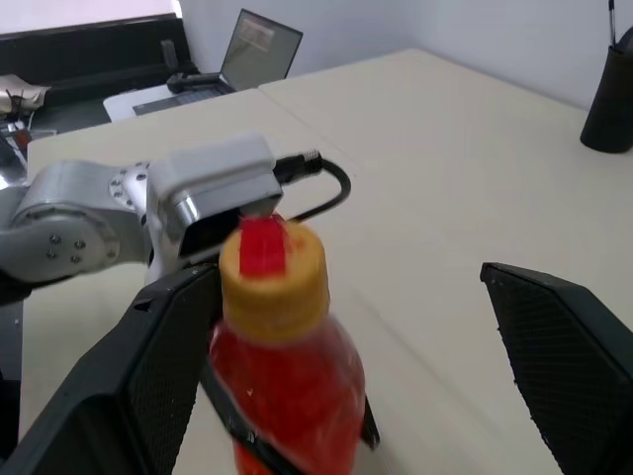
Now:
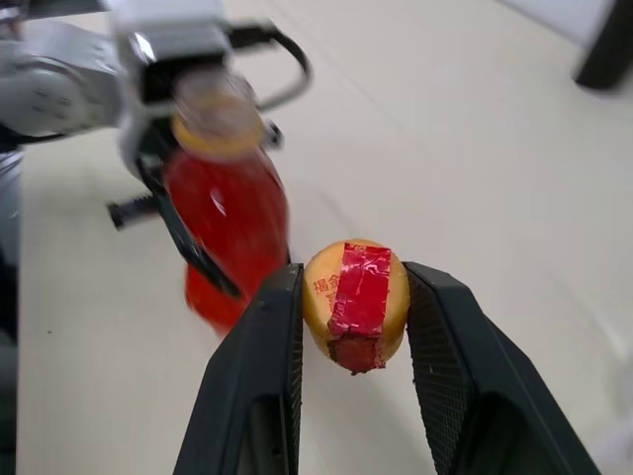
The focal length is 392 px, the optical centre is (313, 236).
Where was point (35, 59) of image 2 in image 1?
[49, 207]
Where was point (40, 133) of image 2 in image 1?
[47, 277]
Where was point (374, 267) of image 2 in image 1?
moved
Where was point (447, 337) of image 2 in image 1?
on the gripper
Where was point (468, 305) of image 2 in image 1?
on the gripper
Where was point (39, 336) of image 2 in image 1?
out of view
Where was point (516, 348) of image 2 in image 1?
on the gripper
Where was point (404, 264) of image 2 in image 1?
on the gripper
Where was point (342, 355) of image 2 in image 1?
on the gripper
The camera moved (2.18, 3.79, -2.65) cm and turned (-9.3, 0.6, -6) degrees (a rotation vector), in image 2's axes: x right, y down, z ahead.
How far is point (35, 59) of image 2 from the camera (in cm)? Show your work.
In image 1: (49, 207)
Lens distortion: small
Without the rotation = (49, 207) rotated by (9.3, -0.6, 6) degrees = (43, 112)
Disparity in y = 112 - 59 = 53 px
Pixels from centre = 112 - 236 = -124 px
Depth = (focal length × move down - pixels from centre × move ahead) / disparity = (392 × 3.79 - (-124) × (-2.65)) / 53 = (1485.68 - 328.6) / 53 = 1157.08 / 53 = 21.8 cm
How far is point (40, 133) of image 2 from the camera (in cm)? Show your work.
In image 1: (47, 277)
Lens distortion: small
Without the rotation = (47, 277) rotated by (9.3, -0.6, 6) degrees = (41, 185)
Disparity in y = 185 - 133 = 52 px
Pixels from centre = 185 - 236 = -51 px
Depth = (focal length × move down - pixels from centre × move ahead) / disparity = (392 × 3.79 - (-51) × (-2.65)) / 52 = (1485.68 - 135.15) / 52 = 1350.53 / 52 = 26.0 cm
